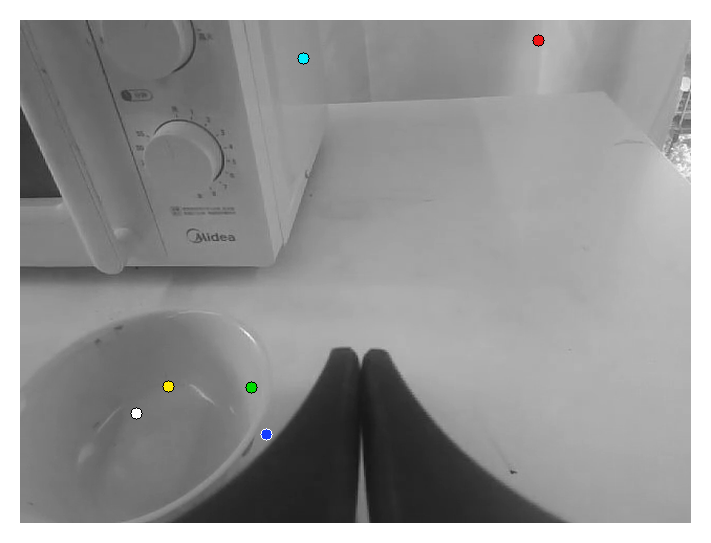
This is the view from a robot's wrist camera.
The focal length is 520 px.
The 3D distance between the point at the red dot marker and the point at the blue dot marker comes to 63.4 cm.
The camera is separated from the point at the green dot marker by 26.5 cm.
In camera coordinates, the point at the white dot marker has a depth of 29.0 cm.
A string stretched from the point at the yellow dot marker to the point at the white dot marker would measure 2.1 cm.
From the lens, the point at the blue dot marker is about 28.4 cm away.
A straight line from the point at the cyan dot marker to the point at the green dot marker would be 32.9 cm long.
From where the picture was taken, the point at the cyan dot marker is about 48.2 cm away.
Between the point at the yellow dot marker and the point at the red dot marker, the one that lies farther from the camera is the point at the red dot marker.
